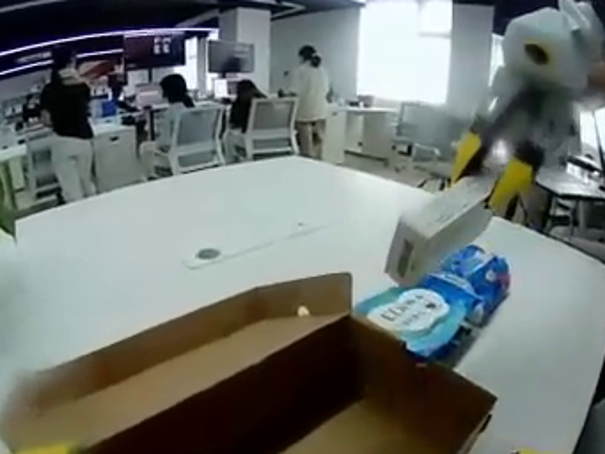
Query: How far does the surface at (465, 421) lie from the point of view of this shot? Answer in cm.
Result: 24.8
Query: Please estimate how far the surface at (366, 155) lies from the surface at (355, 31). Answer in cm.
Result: 200.7
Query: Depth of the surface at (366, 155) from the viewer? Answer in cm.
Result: 487.3
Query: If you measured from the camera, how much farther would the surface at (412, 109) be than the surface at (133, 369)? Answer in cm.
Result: 397.8
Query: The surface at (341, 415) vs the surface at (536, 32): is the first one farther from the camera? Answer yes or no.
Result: yes
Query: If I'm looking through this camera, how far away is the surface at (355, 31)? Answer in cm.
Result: 502.8
